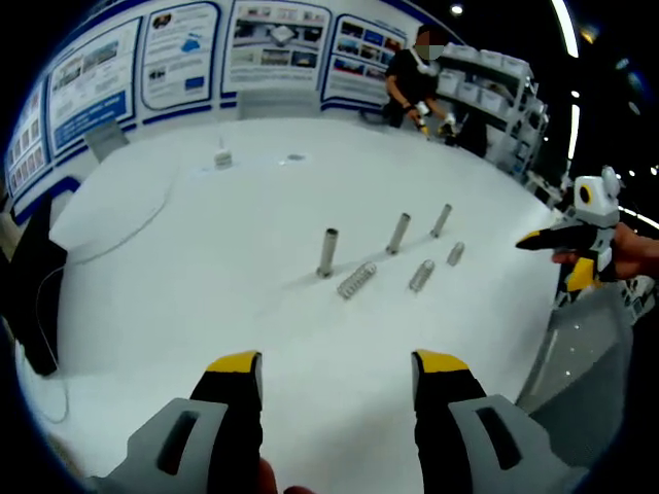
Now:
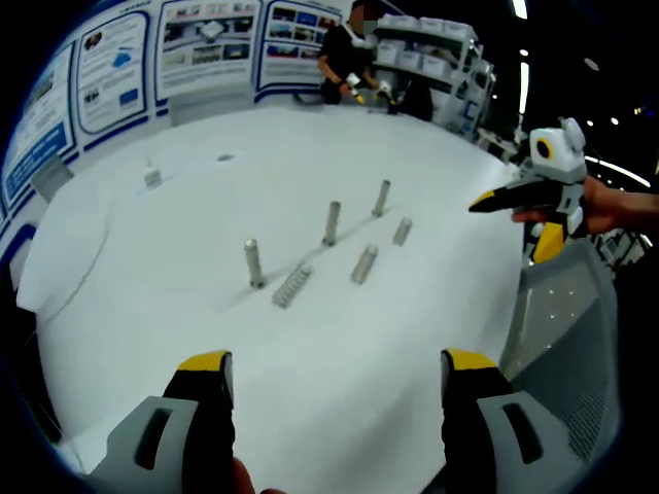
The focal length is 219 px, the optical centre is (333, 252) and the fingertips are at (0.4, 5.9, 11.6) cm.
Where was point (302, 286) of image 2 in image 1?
[365, 283]
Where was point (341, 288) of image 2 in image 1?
[399, 293]
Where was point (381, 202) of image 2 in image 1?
[440, 224]
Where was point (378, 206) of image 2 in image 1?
[437, 227]
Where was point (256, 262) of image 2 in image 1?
[331, 250]
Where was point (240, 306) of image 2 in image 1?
[302, 292]
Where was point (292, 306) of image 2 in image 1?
[355, 300]
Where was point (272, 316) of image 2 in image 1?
[334, 306]
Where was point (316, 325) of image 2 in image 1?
[374, 321]
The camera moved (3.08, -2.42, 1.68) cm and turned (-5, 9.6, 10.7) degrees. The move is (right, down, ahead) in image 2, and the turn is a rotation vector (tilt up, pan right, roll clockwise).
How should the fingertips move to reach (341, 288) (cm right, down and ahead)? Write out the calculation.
Match in image 1: (399, 293)
Lens distortion: small
Without the rotation = (399, 293) rotated by (5, -9.6, -10.7) degrees = (365, 263)
Shift in y = 263 - 288 = -25 px
Pixels from centre = 263 - 252 = 11 px
Depth = (focal length * move down - pixels from centre * move ahead) / shift = (219 * (-2.42) - 11 * 1.68) / (-25) = (-529.98 - 18.48) / (-25) = -548.46 / (-25) = 21.9 cm
Right of the camera = (x - centre x) * depth / focal length = (341 - 333) * 21.9 / 219 = 0.8 cm
Down from the camera = (y - centre y) * depth / focal length = (288 - 252) * 21.9 / 219 = 3.6 cm
From the fingertips = (right, down, depth) - fingertips = (0.8, 3.6, 21.9) - (0.4, 5.9, 11.6) = (0.4, -2.3, 10.3) cm
Would the fingertips close on that exact spot? no
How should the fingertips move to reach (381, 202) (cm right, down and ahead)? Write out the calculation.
Match in image 1: (440, 224)
Lens distortion: too large to triangulate
Depth ≈ 31.0 cm
Right of the camera ≈ 7.1 cm
Down from the camera ≈ -7.3 cm
From the fingertips = (right, down, depth) - fingertips = (7.1, -7.3, 31.0) - (0.4, 5.9, 11.6) = (6.7, -13.2, 19.4) cm
Would the fingertips close on that exact spot? no
